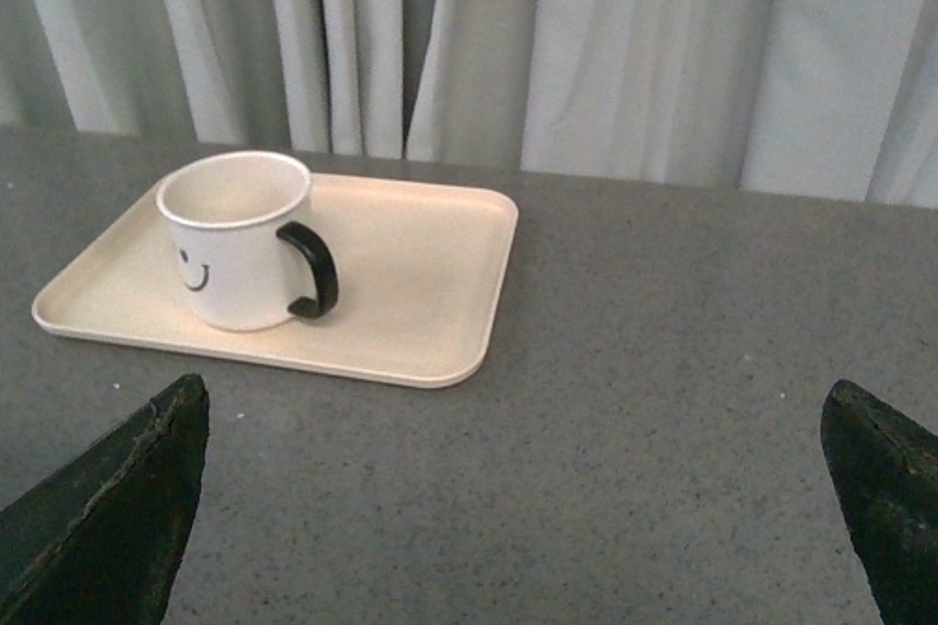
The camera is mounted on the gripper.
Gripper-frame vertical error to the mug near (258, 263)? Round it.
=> 17 cm down.
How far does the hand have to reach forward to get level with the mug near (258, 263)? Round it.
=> Approx. 30 cm.
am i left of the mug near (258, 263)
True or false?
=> false
